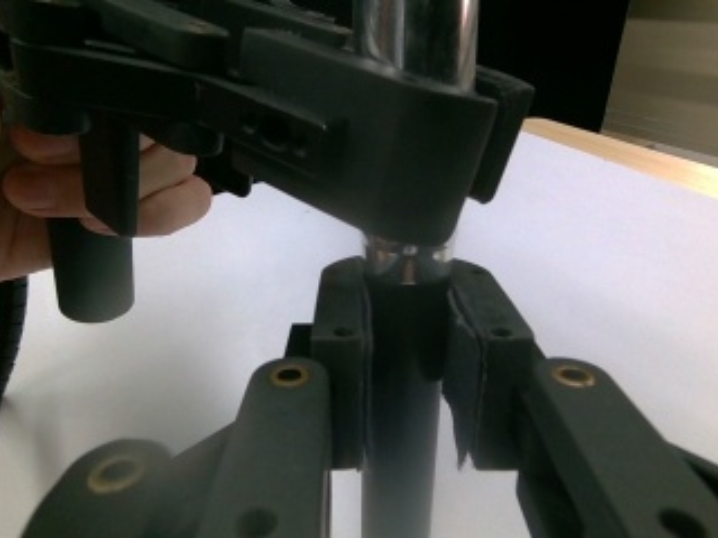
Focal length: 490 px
By my estimate, the dark handle near (x=400, y=447) is 9.7 centimetres from the camera.
From where the picture was taken, the spot at (x=647, y=211) is about 36.7 centimetres away.
The distance of the spot at (x=198, y=355) from the dark handle near (x=400, y=447) is about 22.4 centimetres.
From where the picture was taken, the spot at (x=196, y=494) is about 5.8 centimetres away.
Looking through the camera, the spot at (x=198, y=355) is about 29.4 centimetres away.
Looking through the camera, the spot at (x=324, y=119) is about 7.2 centimetres away.
